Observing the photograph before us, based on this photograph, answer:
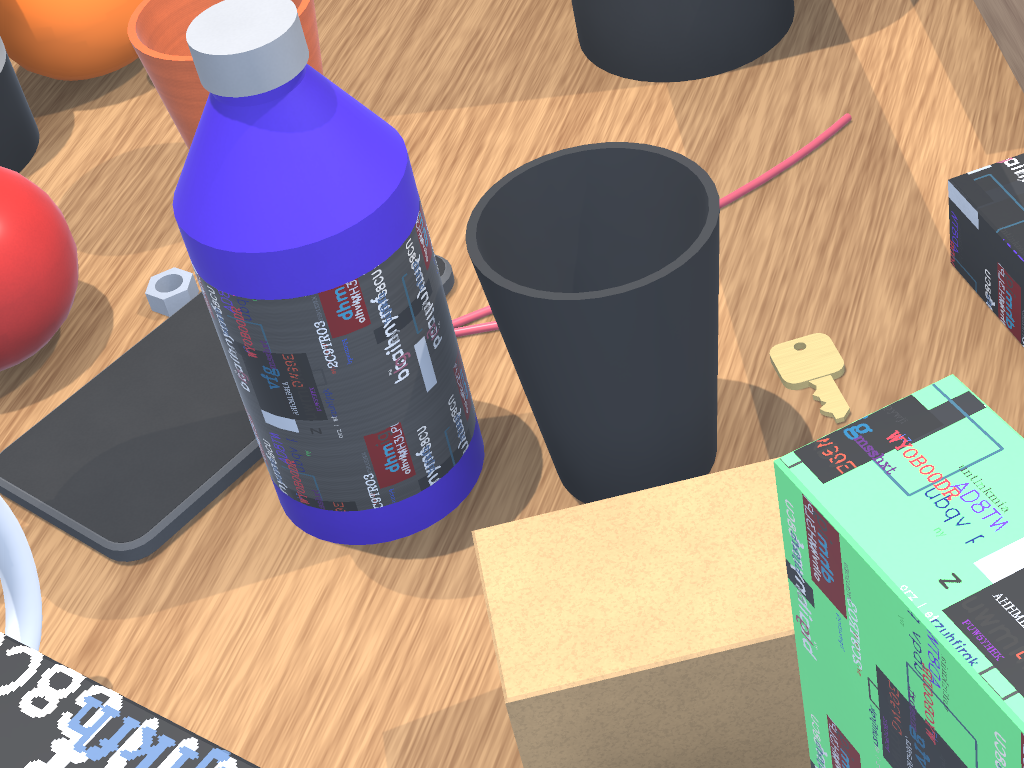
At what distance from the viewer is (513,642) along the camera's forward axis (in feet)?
1.51

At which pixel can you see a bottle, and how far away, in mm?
(323, 286), 517 mm

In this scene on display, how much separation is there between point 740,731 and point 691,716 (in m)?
0.01

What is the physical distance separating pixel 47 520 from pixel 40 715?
1.204ft

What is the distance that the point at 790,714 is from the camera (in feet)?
1.53

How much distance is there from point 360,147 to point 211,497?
5.78 inches

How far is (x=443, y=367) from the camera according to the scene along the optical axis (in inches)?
22.11

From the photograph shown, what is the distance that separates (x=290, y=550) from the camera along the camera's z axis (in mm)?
587

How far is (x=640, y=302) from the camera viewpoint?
0.51m

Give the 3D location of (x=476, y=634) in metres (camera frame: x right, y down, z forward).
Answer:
(-0.010, 0.072, 0.548)

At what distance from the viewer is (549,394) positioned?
1.778 feet

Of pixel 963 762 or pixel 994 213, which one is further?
pixel 994 213

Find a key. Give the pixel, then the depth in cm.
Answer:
[813,371], 60.0 cm

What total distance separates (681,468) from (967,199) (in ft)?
0.42

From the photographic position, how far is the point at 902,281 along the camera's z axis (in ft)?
2.06

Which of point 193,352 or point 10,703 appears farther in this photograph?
point 193,352

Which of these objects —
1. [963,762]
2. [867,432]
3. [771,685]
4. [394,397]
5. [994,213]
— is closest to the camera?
[963,762]

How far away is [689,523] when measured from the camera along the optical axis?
479 mm

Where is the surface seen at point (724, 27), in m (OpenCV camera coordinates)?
(0.081, -0.136, 0.727)
